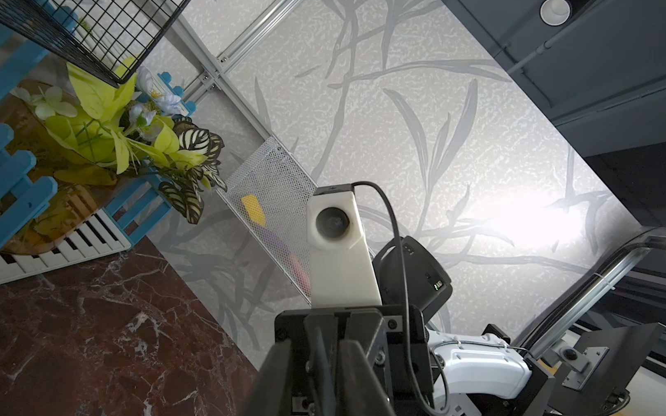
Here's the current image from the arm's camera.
The point at x=375, y=405 and the point at x=94, y=377: which one is nearer to the camera?
The point at x=375, y=405
If I'm looking through this camera, how far away is the point at x=320, y=98? I need it in centimeters. Roughly is fine.
~74 cm
Check the photo: how much farther is the point at x=294, y=66 than the point at x=141, y=99? I need it in centimeters. Roughly is fine.
~38 cm
what depth is the point at x=486, y=98 at
I need it in centimeters. Roughly is fine.
~76 cm
how far away is the point at x=170, y=228 from the camera in this shot
I need it in centimeters. Roughly is fine.
~72 cm
Between the point at x=375, y=405 and the point at x=170, y=228, how far is it? I need it in centimeters. Roughly is fine.
~79 cm
